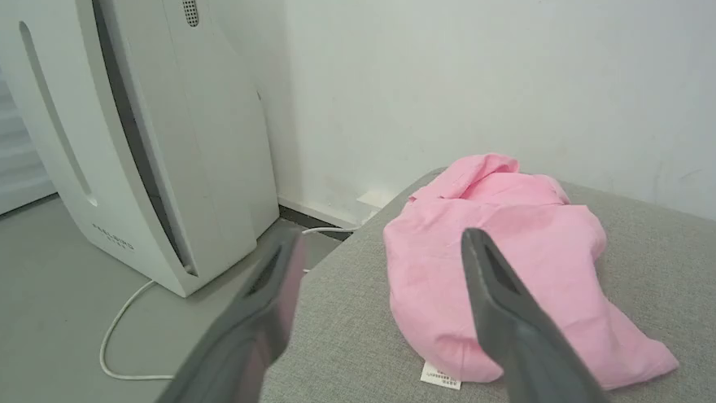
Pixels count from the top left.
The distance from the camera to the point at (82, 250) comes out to 105.5 centimeters.
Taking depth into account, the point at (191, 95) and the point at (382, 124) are 35.0 centimeters apart.
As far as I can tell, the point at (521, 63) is 59.5 centimeters from the camera.
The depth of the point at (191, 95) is 71.1 centimeters.
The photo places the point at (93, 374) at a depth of 74.0 centimeters.
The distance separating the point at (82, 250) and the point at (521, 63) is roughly 109.4 centimeters.
